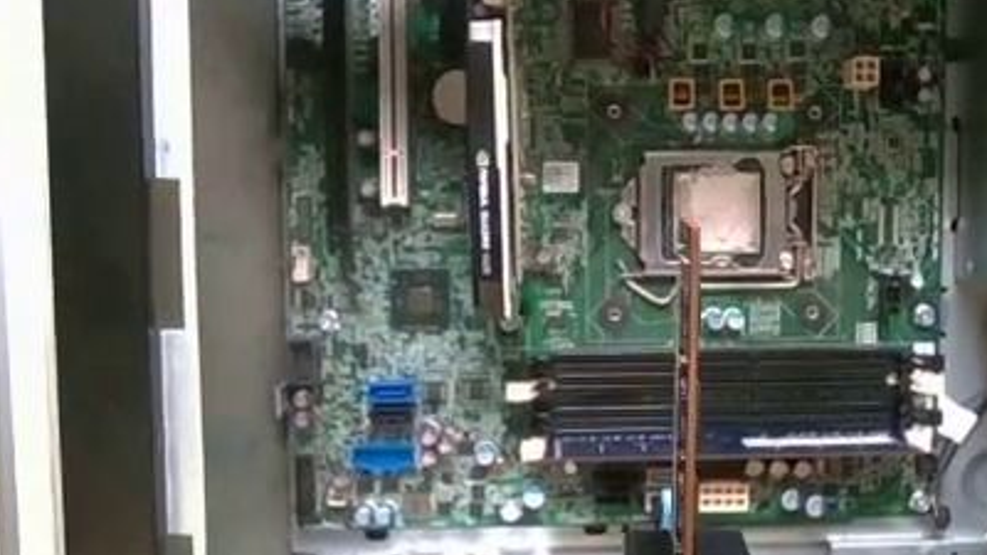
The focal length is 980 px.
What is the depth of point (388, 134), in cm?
34.3
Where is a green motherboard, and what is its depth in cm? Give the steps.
Position in the image: (731, 77)
Opposite edges: (287, 198), (938, 198)
Size in pixels = 938 − 287 = 651 px
Real size ≈ 24.3 cm
Depth = focal length × real size / size in pixels = 980 × 24.3 / 651 = 36.6 cm
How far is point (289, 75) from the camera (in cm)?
35.3
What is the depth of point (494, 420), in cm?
36.7
